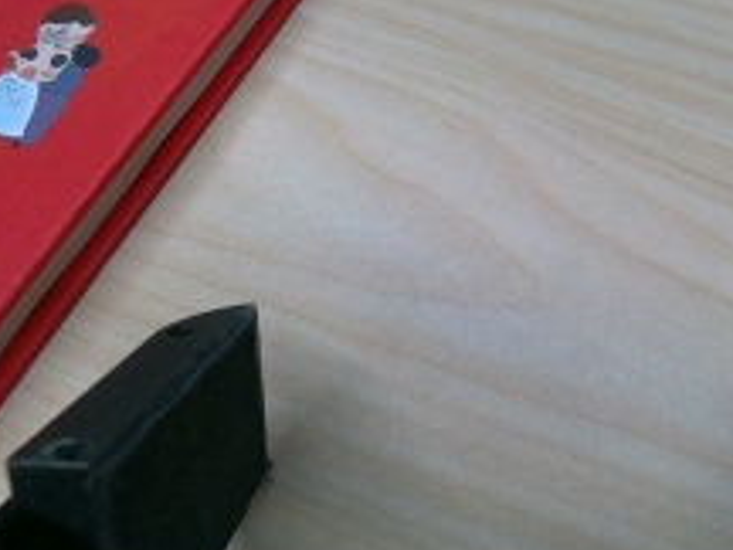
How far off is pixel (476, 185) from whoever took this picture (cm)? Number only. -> 12.3
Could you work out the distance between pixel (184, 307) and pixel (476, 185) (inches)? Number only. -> 2.0
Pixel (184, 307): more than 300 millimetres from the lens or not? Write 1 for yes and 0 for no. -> 0
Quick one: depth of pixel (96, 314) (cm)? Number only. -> 12.0
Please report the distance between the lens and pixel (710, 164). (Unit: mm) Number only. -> 119
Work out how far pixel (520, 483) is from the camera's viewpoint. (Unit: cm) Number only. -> 9.7
